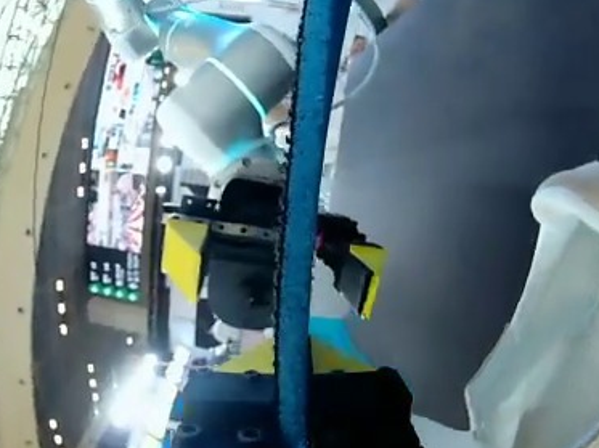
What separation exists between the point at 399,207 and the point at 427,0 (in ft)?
1.152

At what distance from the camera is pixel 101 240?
6430mm

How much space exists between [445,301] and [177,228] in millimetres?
307

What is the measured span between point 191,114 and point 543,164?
0.339 m

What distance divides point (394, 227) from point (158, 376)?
22.280ft

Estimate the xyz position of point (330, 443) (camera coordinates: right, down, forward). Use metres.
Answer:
(0.007, 0.048, 0.063)

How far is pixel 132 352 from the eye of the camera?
6221 mm

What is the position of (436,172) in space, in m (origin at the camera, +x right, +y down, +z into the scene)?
(0.180, -0.066, 0.419)

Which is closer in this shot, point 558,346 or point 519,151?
point 558,346

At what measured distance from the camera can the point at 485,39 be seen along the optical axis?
30.5 centimetres

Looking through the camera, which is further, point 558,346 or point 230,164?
point 230,164

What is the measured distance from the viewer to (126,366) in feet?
19.774

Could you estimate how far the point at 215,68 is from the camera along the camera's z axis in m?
0.325

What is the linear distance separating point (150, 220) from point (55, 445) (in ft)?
17.191

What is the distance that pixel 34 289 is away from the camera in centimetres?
467.1

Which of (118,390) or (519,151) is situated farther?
(118,390)

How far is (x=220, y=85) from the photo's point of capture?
1.073ft

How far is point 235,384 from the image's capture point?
73mm

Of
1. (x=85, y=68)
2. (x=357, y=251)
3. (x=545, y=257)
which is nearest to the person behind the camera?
(x=545, y=257)

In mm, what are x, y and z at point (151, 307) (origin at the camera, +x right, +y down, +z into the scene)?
(-3208, 1852, 6779)

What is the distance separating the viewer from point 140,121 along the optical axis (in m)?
5.925

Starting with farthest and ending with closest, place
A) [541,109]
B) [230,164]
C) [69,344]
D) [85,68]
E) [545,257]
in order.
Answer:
[69,344], [85,68], [230,164], [541,109], [545,257]

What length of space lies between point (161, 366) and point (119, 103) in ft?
17.263
